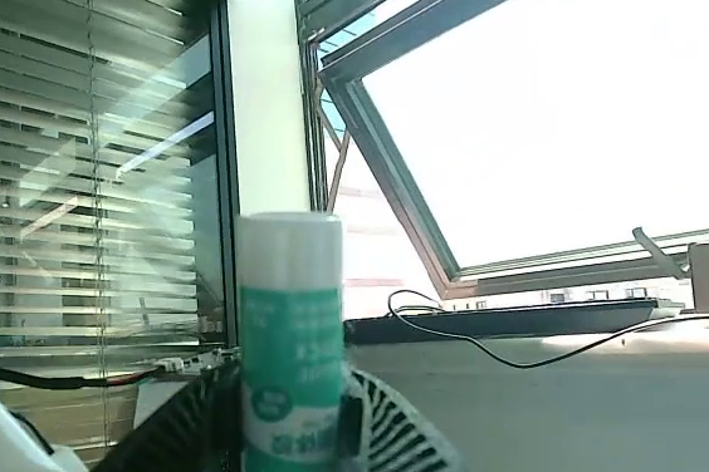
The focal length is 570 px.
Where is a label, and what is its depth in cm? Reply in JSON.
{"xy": [291, 330], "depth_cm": 10.9}
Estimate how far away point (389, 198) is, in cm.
103.4
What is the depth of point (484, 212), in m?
0.985
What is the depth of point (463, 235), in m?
1.040
